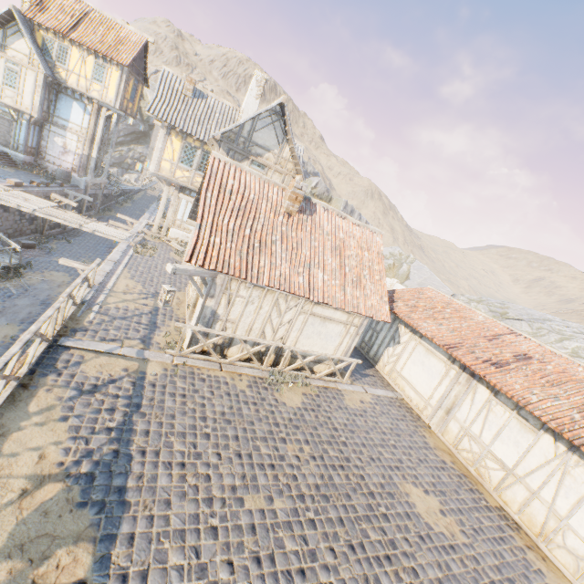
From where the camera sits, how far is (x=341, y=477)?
719 cm

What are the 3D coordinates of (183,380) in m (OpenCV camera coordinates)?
(-2.99, 2.46, 8.07)

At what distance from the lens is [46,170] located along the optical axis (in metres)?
23.5

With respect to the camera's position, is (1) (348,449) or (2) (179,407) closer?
(2) (179,407)

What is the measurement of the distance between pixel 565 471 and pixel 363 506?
5646 mm

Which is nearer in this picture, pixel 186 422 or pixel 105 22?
pixel 186 422

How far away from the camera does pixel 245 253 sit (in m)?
9.04

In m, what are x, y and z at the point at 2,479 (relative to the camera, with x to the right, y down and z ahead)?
(-4.41, 2.85, 4.45)

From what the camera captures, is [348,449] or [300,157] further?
[300,157]

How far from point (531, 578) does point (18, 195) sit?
82.3 feet

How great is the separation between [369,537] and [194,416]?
4568mm

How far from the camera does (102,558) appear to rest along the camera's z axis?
4.09 metres

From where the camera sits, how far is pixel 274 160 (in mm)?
15852

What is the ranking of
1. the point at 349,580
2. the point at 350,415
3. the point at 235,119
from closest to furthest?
the point at 349,580, the point at 350,415, the point at 235,119

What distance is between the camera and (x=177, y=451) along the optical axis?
605 cm

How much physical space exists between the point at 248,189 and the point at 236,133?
21.8 ft

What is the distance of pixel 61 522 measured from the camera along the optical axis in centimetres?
427

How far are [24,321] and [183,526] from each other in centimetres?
1243

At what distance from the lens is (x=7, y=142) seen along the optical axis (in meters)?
22.1

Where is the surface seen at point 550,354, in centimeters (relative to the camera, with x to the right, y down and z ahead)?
(957, 231, 1080)

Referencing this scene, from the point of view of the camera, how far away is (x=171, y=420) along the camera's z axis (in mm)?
6699

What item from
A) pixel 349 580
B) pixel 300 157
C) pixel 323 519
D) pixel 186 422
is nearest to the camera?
pixel 349 580

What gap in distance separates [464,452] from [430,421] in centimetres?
154
